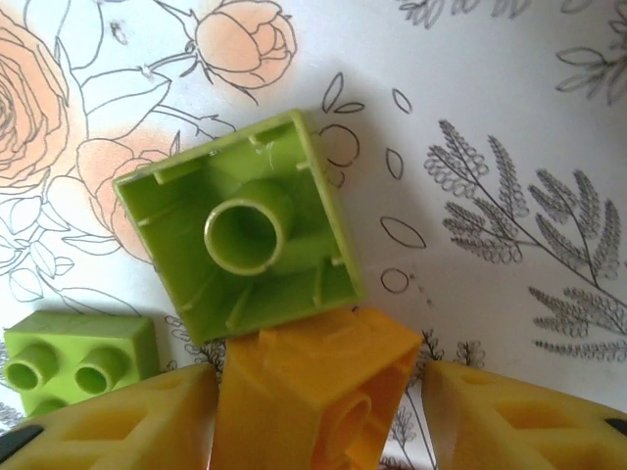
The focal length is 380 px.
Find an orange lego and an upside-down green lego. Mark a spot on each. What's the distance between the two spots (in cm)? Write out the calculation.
Orange lego: at (313, 392), depth ≈ 5.6 cm
Upside-down green lego: at (240, 240), depth ≈ 7.0 cm
Offset in the image plane ≈ 2.6 cm
Depth offset = 7.0 - 5.6 = 1.4 cm
Distance = √(offset in the image plane² + depth offset²) = √(2.6² + 1.4²) = 3.0 cm
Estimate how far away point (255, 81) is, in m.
0.075
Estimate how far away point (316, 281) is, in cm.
6.8
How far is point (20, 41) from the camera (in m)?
0.075
